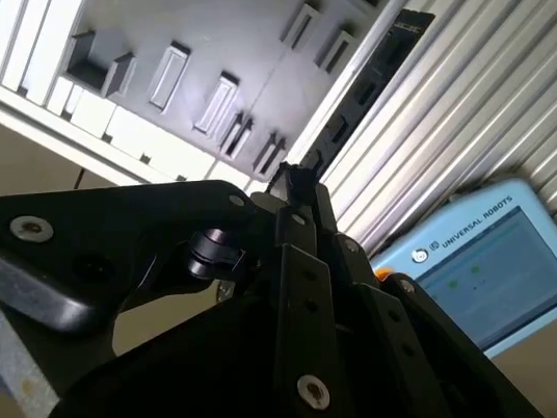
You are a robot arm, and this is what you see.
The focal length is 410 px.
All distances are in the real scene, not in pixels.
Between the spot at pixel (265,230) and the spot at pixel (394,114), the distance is 12.3 inches.
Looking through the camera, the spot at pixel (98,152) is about 15.8 inches away.
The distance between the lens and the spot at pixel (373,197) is 16.9 inches.
